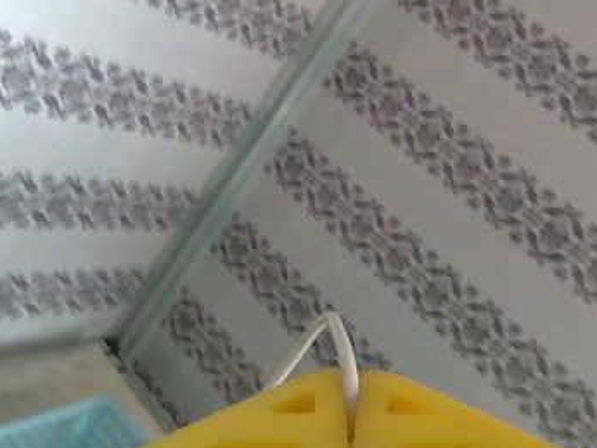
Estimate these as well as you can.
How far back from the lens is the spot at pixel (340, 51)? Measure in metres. 0.820 metres
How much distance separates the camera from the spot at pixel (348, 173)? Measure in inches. 32.4 inches
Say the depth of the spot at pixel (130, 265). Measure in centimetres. 90.0 centimetres
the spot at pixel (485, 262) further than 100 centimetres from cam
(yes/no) No
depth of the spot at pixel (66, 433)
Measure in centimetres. 71.2 centimetres
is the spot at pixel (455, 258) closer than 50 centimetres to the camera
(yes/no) No
